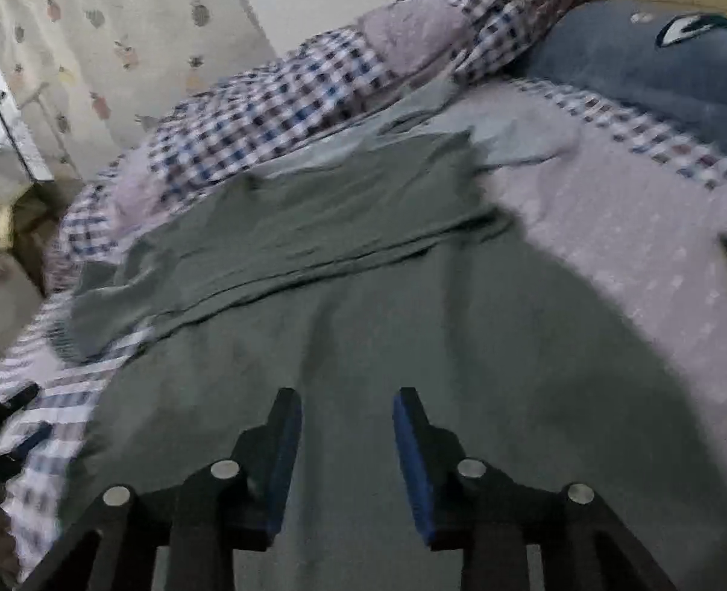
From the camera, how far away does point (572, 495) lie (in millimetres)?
64

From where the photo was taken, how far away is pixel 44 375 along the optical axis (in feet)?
1.531

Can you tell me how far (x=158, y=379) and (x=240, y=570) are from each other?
216 millimetres

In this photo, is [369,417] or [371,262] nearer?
[369,417]

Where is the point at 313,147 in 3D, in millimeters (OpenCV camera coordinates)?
(-90, -272, 638)

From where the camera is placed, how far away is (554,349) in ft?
0.637

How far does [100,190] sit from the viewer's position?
0.922 metres

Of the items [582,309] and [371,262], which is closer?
[582,309]

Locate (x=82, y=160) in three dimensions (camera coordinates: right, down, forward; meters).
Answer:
(-1.232, -0.608, 1.209)

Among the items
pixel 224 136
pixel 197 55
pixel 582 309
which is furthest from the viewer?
pixel 197 55

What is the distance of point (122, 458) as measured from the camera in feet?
0.803

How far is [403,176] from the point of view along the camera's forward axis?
42.9 cm

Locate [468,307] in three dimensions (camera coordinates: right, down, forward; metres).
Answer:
(0.075, 0.008, 0.256)

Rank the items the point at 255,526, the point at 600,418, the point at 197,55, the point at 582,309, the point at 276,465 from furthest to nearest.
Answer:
1. the point at 197,55
2. the point at 582,309
3. the point at 600,418
4. the point at 276,465
5. the point at 255,526

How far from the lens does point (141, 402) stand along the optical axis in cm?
29.1

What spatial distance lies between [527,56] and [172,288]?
0.948m

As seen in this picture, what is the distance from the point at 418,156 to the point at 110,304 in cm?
48.8

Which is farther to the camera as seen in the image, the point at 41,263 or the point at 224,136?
the point at 41,263

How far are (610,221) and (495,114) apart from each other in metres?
0.374

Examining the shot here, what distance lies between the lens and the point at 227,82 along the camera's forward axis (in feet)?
3.172

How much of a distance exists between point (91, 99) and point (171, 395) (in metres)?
1.525

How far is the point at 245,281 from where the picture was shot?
0.387 metres

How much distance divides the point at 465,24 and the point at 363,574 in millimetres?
941
